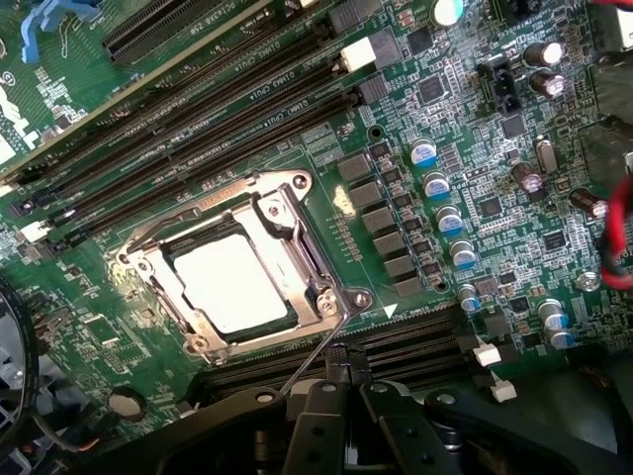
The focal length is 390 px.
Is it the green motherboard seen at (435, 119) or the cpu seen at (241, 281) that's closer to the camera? Measured from the camera, the closer of the green motherboard seen at (435, 119) and the cpu seen at (241, 281) is the green motherboard.
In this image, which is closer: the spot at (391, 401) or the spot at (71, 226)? Depth-wise, of the spot at (391, 401) and the spot at (71, 226), the nearer is the spot at (391, 401).
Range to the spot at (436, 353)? The camera depth at the spot at (436, 353) is 166 mm.
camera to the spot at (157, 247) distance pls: The z-distance from the camera to the spot at (157, 247) is 165 mm.
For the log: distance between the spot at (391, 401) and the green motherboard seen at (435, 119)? The green motherboard seen at (435, 119) lies at a distance from the spot at (391, 401) of about 88 mm.
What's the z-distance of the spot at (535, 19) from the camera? From where the picture was taken, the spot at (535, 19) is about 110 mm away.
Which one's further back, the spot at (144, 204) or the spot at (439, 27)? In this photo, of the spot at (144, 204) and the spot at (439, 27), the more distant one is the spot at (144, 204).
